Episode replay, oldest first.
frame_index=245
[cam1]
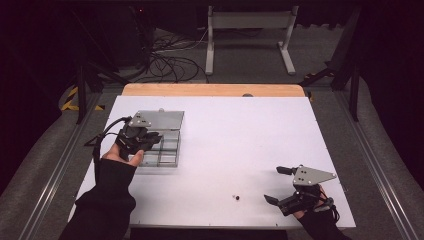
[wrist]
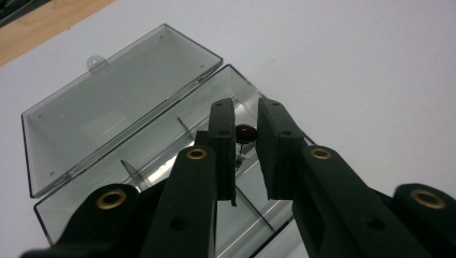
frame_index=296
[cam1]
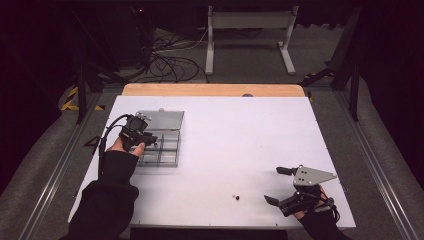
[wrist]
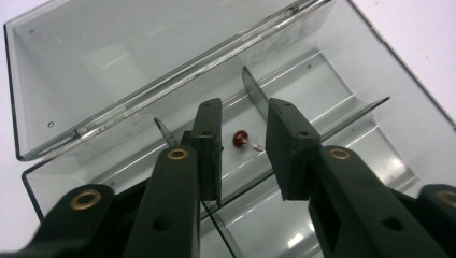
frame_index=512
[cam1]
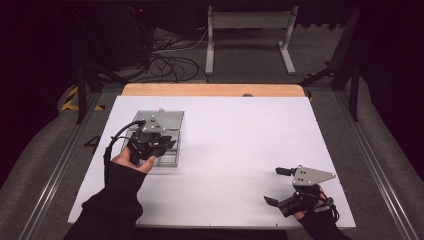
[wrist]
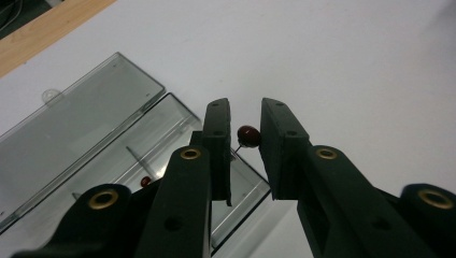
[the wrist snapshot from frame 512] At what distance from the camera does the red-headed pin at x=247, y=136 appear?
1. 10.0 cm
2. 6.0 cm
1
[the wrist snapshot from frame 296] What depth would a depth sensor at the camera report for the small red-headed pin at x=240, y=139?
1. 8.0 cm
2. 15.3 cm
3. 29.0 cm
2
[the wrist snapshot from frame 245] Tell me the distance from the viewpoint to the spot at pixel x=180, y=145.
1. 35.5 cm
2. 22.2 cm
2
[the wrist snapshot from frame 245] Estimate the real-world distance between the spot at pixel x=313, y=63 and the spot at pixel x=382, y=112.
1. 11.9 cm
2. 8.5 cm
2
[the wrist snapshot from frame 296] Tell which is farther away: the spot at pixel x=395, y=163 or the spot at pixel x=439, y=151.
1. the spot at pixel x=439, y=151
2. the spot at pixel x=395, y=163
2
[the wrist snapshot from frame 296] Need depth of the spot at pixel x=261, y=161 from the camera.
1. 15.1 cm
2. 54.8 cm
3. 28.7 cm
1
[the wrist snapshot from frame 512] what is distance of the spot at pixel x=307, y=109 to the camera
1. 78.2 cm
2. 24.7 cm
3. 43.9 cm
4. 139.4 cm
2
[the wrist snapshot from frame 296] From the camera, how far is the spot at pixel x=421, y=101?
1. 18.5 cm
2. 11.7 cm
2
